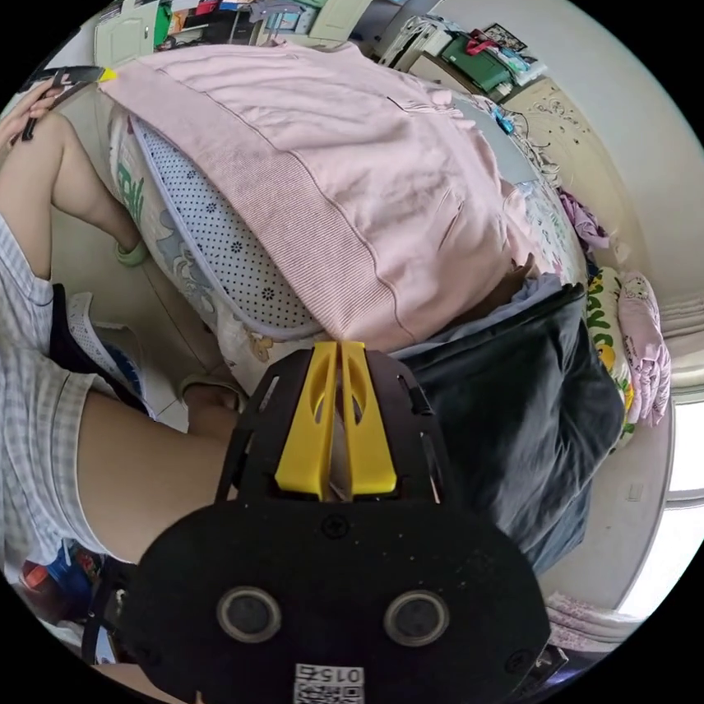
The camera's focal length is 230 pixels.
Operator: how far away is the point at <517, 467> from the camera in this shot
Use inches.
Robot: 5.0 in
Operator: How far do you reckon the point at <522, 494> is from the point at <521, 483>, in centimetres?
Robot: 1.2 cm
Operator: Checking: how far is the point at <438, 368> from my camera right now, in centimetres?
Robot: 15.8 cm
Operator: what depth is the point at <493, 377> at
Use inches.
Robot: 6.0 in
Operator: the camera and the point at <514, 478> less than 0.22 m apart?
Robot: yep
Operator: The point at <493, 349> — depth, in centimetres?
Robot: 16.2 cm
